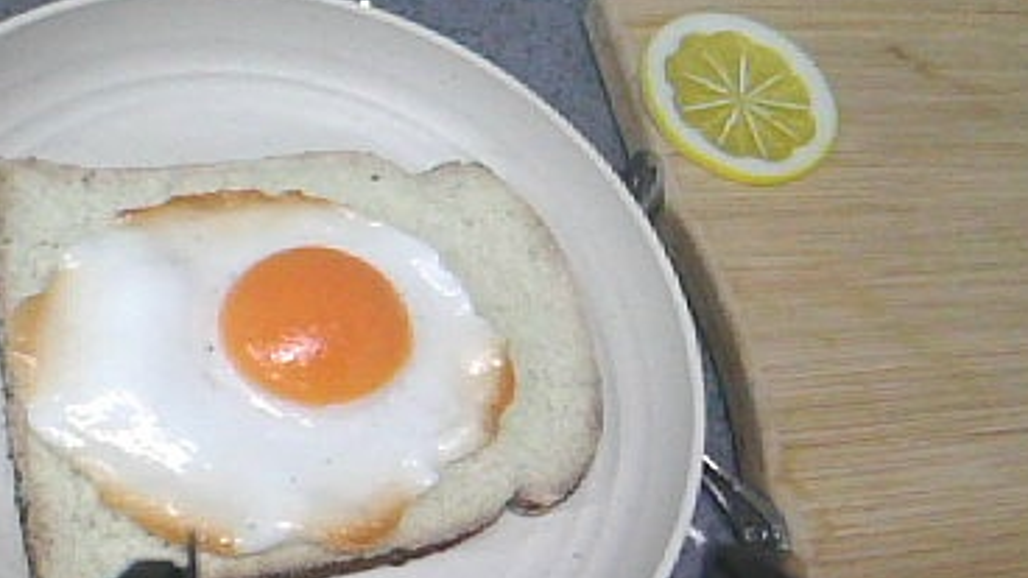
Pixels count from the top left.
What is the direct line distance between the egg at 261,367 and the bread at 37,208, in centimetres?
6.2
If I'm looking through this camera, how far away is the bread at 37,208, in centimetres?
30.2
In the real world, how wide is the egg at 261,367, in centimetres?
8.8
What's the depth to the egg at 261,367, in centimetres?
29.2
